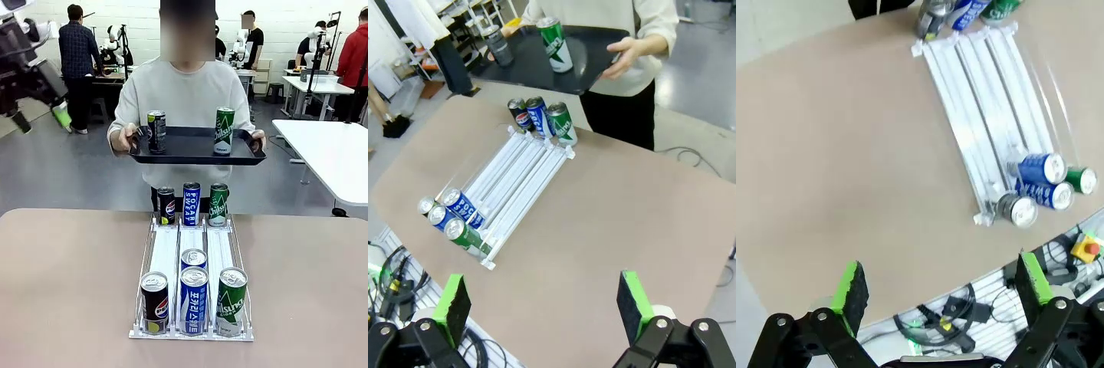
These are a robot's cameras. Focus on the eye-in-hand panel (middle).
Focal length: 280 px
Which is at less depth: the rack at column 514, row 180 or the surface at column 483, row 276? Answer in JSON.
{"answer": "surface at column 483, row 276"}
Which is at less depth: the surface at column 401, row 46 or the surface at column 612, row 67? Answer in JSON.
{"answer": "surface at column 612, row 67"}
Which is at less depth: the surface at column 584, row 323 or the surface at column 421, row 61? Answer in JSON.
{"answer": "surface at column 584, row 323"}
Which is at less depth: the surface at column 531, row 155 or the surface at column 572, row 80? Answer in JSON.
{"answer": "surface at column 572, row 80"}
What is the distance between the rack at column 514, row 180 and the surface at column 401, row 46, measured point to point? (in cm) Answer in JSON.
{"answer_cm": 395.0}
